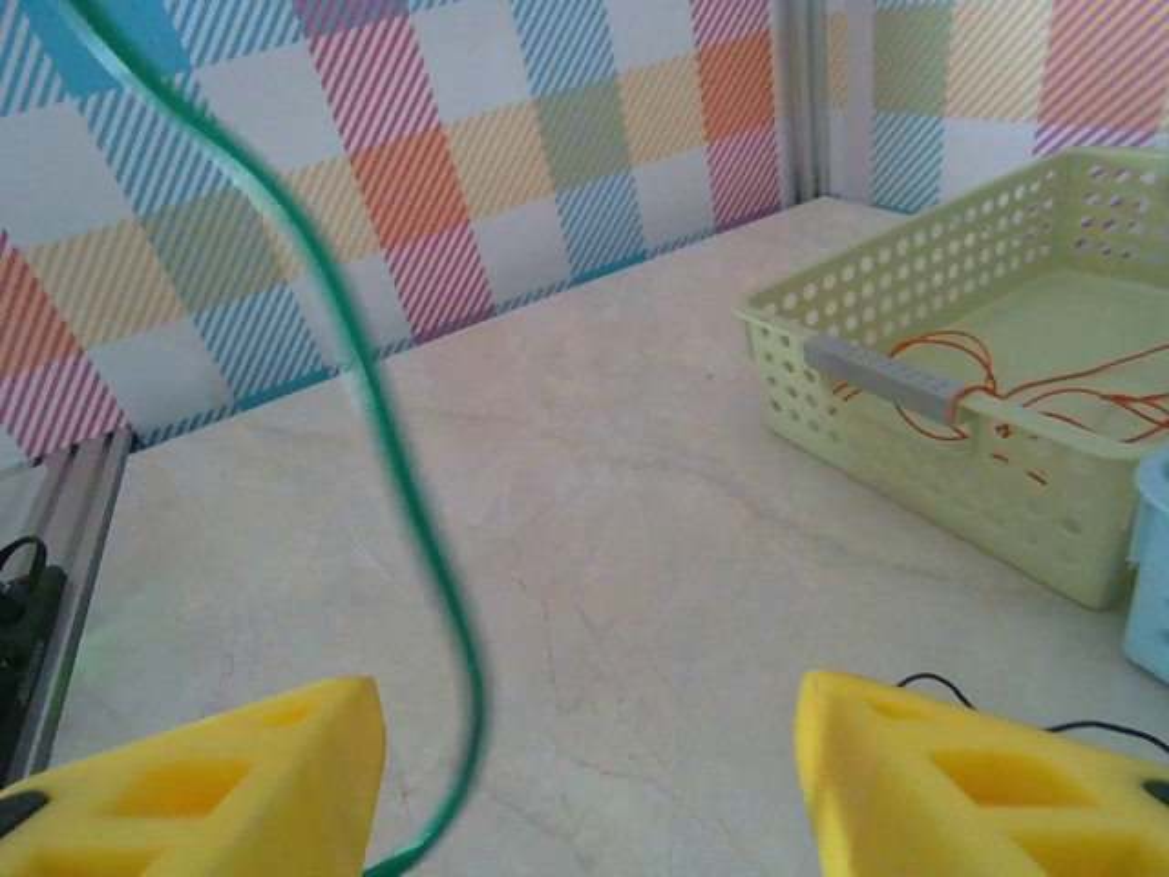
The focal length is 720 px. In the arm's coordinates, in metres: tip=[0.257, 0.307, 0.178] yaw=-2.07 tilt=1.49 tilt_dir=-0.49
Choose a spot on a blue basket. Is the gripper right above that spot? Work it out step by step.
Blue basket: pixel (1146, 634)
Where the gripper would land: below the picture
Error right in the picture ≈ 0.168 m
Error up in the picture ≈ 0.110 m
Picture right, in the arm's axes = (cos(yaw), sin(yaw)) = (cos(-2.07), sin(-2.07)) = (-0.479, -0.878)
Picture up, in the arm's axes = (-sin(yaw), cos(yaw)) = (0.878, -0.479)
Move = error right · picture right + error up · picture up = 0.168 · (-0.479, -0.878) + 0.110 · (0.878, -0.479) = (0.016, -0.200) m
New position = tip + move = (0.257, 0.307) + (0.016, -0.200) = (0.273, 0.107) m
Length of the move = √(0.016² + (-0.200)²) = 0.201 m
Lined up (within 0.02 m)? 0.201 ≥ 0.02, so no
